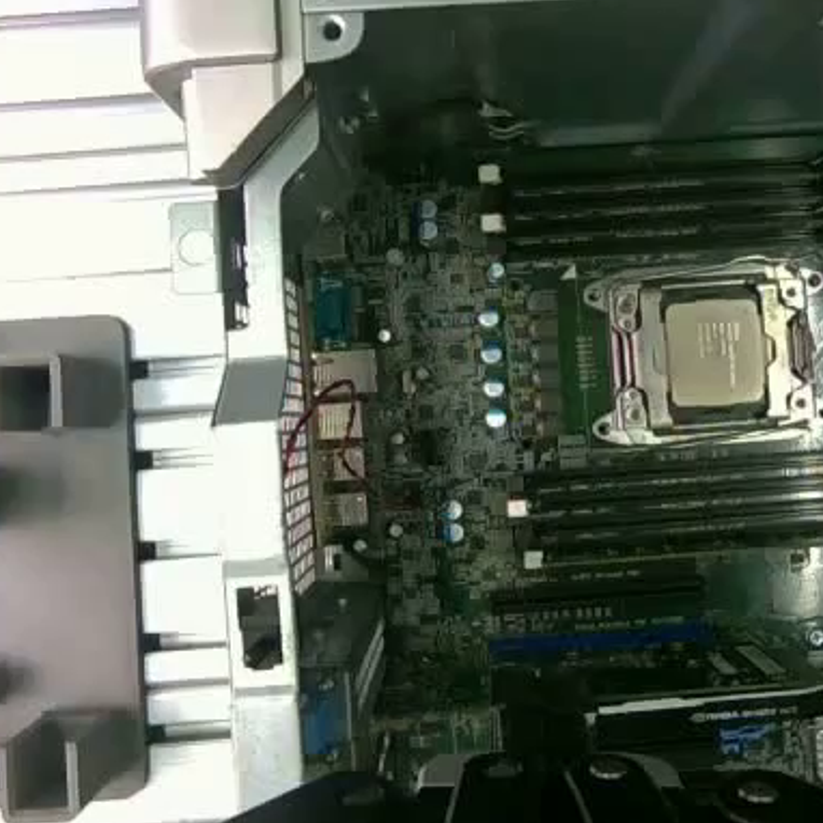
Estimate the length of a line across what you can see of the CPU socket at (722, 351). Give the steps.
Real size ≈ 8.4 cm
Opposite edges: (612, 359), (812, 346)
Size in the image = √((812 - 612)² + (359 - 346)²) = 200 px
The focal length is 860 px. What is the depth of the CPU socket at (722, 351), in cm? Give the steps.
Distance from the camera = focal length · real size / size in the image = 860 · 8.4 / 200 = 36.1 cm
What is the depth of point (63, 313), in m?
0.374
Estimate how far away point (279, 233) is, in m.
0.223
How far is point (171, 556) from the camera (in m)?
0.373
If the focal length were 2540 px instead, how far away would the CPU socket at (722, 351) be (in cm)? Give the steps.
Distance from the camera = focal length · real size / size in the image = 2540 · 8.4 / 200 = 106.7 cm
